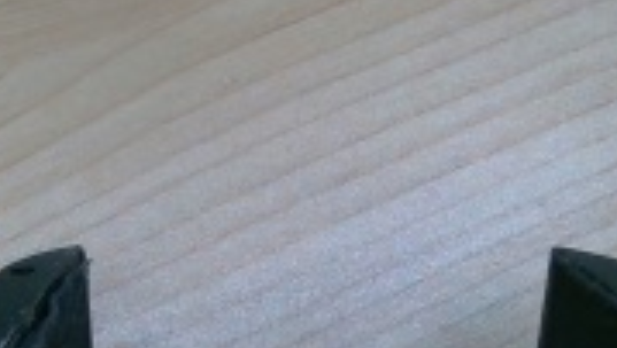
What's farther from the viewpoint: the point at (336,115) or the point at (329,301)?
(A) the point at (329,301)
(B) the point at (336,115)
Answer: (B) the point at (336,115)
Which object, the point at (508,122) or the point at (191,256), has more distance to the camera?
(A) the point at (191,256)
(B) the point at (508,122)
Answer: (B) the point at (508,122)
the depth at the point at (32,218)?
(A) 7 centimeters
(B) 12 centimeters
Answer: (B) 12 centimeters
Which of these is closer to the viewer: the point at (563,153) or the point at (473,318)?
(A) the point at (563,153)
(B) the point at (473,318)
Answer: (B) the point at (473,318)
